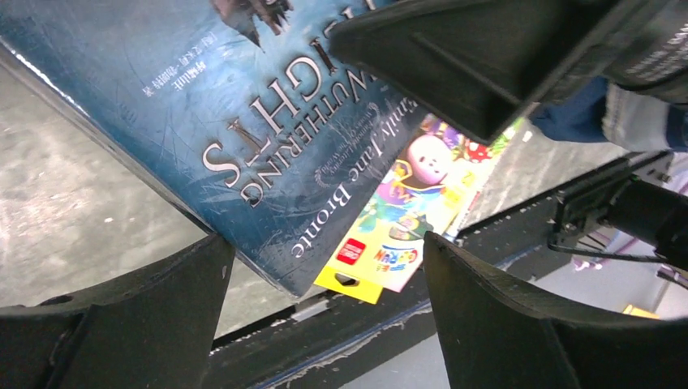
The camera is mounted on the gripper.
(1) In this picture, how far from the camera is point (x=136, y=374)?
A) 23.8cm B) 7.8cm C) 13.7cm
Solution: B
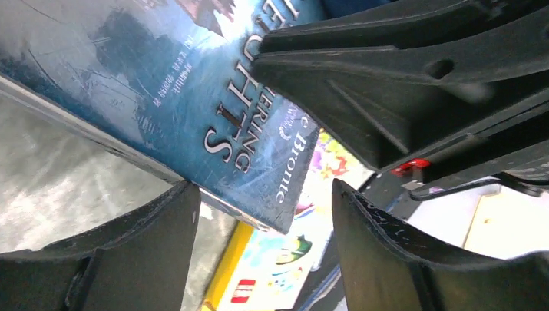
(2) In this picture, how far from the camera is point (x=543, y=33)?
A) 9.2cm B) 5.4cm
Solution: A
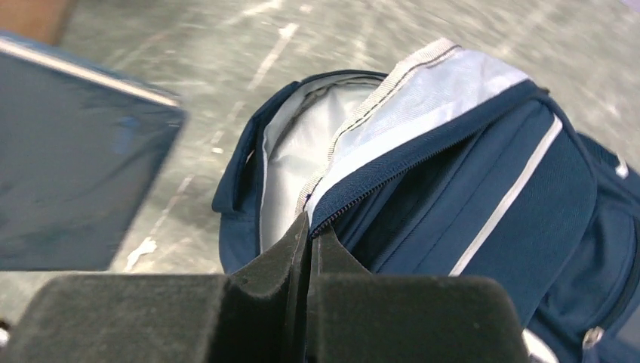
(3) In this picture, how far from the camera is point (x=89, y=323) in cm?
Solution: 3.0cm
